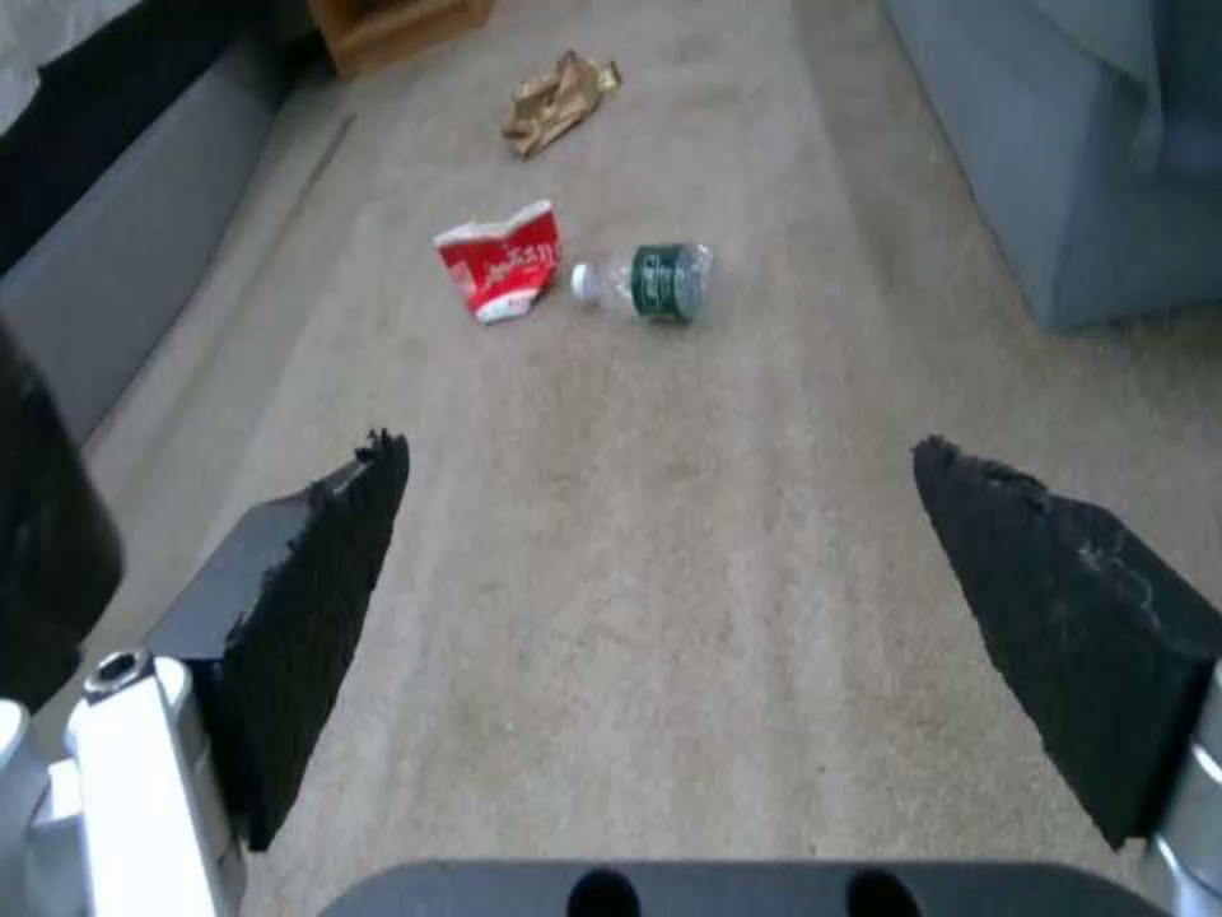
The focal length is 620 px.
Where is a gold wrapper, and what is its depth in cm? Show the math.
Pixel: (558, 99)
Opposite edges: (504, 137), (609, 61)
Apparent span = √((609 − 504)² + (137 − 61)²) = 130 px
Real span ≈ 22.4 cm
Distance from the camera = focal length × real span / apparent span = 620 × 22.4 / 130 = 106.8 cm
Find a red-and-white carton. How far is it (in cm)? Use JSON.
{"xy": [499, 260], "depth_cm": 77.3}
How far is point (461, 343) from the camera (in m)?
0.783
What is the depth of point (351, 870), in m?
0.453
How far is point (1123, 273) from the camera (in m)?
0.466
